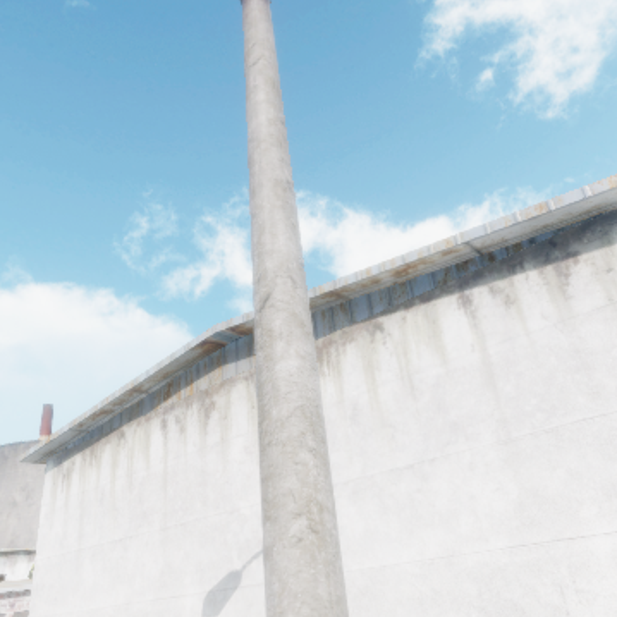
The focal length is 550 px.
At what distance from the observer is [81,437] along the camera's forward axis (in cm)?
1573

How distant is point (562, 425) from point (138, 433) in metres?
10.2

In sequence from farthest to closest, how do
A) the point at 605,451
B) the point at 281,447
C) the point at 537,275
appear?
the point at 537,275 > the point at 605,451 > the point at 281,447

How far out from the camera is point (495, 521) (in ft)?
24.8

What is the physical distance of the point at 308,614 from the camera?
8.63 feet

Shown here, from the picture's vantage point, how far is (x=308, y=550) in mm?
2756

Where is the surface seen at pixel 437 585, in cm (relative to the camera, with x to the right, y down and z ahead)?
(186, 396, 788)

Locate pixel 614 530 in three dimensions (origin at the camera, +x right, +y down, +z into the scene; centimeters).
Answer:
(375, 272, 656)

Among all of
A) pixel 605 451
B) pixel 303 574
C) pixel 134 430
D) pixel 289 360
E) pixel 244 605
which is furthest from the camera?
pixel 134 430

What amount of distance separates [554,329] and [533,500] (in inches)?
93.4

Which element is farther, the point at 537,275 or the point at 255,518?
the point at 255,518

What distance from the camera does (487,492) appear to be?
7.73m

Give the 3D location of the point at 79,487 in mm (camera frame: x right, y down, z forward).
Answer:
(-5951, 4707, 15069)

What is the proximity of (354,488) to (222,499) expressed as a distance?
3340 mm

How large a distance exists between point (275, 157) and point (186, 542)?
10.0m

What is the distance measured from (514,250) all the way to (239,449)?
6657mm

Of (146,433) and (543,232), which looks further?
(146,433)

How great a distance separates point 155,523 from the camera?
41.2ft

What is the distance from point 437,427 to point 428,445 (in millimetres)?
322

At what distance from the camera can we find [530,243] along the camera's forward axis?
8253mm

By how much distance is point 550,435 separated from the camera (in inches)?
289

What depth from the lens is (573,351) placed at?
741cm

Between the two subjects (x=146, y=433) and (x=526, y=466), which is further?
(x=146, y=433)
